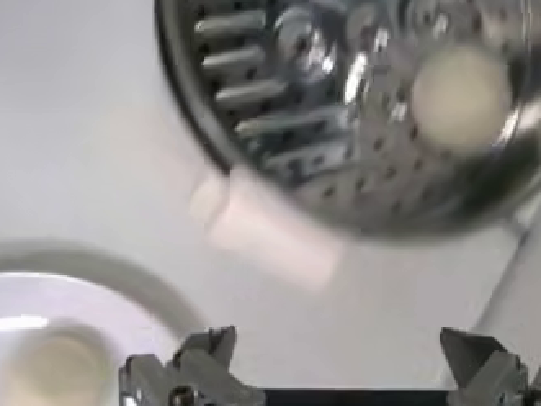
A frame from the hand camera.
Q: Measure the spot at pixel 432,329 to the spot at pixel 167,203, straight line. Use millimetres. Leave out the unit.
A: 300
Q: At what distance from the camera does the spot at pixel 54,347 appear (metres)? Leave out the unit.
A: 0.460
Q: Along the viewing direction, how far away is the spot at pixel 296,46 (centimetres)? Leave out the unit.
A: 37.3
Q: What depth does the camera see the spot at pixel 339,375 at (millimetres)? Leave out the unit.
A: 531
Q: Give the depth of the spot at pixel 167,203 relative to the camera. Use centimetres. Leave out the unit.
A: 49.8
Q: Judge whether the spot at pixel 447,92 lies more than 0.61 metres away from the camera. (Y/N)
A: N.
